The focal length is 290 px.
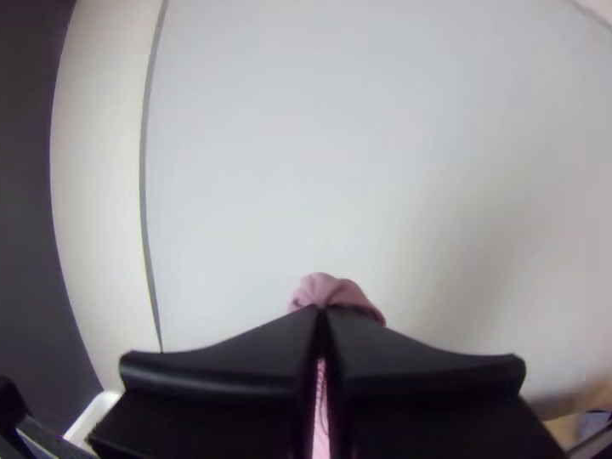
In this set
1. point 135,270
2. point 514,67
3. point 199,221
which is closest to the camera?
point 514,67

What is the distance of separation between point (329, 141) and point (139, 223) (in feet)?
1.972

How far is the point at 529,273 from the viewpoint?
22.87 inches

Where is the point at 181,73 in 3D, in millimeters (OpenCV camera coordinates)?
(-334, -413, 648)

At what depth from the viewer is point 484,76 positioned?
502mm

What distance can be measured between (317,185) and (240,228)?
21.9cm

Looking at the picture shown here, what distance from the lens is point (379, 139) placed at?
0.594 meters

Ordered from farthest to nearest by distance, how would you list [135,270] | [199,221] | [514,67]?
[135,270] > [199,221] > [514,67]

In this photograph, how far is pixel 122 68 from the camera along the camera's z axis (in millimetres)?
680

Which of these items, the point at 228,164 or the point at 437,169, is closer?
the point at 437,169

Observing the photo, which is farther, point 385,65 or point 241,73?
point 241,73

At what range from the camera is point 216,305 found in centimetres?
79.4

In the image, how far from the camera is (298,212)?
67.2 cm

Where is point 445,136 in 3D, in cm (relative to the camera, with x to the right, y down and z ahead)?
(29.9, -20.3, 56.0)

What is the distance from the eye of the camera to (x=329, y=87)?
1.931 feet

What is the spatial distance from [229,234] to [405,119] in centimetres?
49.7

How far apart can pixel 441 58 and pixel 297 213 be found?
492 mm

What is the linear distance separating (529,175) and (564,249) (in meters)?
0.236

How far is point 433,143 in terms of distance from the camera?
0.570 metres

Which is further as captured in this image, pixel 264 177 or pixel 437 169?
pixel 264 177

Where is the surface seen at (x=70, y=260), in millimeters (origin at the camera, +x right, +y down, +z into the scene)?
(-994, 123, 932)

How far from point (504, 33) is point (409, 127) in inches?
14.50

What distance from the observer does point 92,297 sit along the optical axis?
945 millimetres
